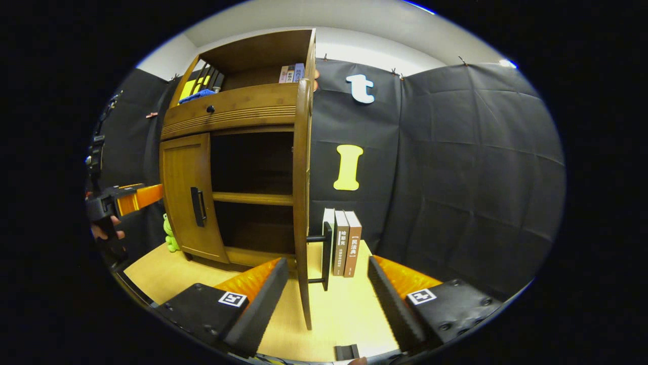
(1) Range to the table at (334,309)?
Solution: Maybe 39.4 cm.
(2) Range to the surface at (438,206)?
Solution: Maybe 74.0 cm.
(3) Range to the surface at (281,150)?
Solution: Maybe 76.1 cm.
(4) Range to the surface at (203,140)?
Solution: Maybe 37.1 cm.
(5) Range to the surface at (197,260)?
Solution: Maybe 49.2 cm.
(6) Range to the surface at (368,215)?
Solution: Maybe 106.8 cm.
